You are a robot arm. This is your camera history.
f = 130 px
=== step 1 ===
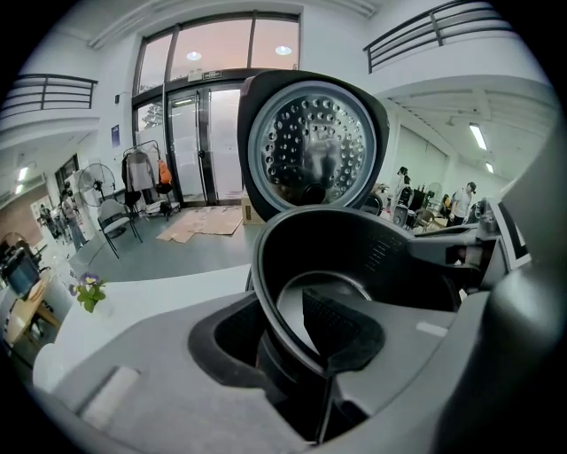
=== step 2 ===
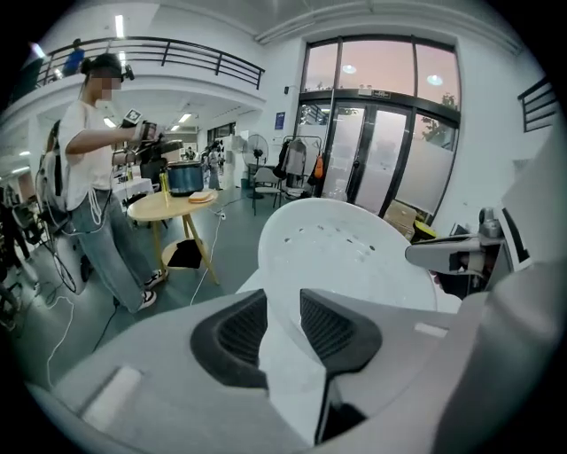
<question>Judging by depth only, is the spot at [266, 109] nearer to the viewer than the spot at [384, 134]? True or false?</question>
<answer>false</answer>
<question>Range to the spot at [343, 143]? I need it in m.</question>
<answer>2.43 meters</answer>
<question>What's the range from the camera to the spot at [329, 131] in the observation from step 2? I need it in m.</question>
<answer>2.48 meters</answer>
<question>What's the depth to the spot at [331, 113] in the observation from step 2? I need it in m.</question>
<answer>2.29 meters</answer>
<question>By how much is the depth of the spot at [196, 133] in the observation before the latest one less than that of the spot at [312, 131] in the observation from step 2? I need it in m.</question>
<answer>0.80 meters</answer>
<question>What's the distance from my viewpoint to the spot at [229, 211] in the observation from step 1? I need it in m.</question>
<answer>2.54 meters</answer>
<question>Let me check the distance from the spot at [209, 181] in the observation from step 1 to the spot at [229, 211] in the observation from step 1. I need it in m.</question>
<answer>0.77 meters</answer>
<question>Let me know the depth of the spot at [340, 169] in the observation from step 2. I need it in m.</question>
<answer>2.67 meters</answer>
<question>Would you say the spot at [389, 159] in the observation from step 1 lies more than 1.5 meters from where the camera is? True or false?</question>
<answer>true</answer>
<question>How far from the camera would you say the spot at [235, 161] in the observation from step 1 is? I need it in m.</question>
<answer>2.39 meters</answer>
